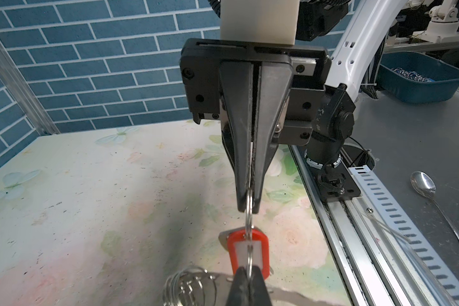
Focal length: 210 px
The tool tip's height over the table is 19.4 cm.
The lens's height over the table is 29.0 cm.
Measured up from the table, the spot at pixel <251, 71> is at 25.1 cm.
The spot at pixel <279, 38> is 26.1 cm above the table.
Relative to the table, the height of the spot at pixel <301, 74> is 24.2 cm.
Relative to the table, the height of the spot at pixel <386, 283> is 0.0 cm.
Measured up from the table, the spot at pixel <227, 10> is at 27.9 cm.
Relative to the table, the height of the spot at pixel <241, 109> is 23.9 cm.
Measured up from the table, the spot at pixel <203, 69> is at 25.0 cm.
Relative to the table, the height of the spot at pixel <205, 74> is 24.7 cm.
